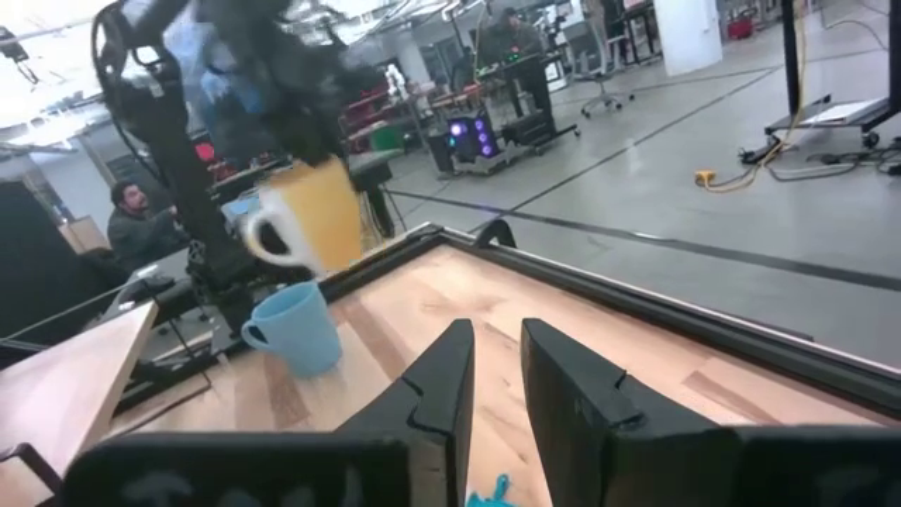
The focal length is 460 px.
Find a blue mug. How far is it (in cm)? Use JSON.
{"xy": [292, 321], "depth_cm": 54.8}
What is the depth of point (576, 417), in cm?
7.1
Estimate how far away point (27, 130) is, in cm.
399.9
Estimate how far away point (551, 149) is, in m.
4.75
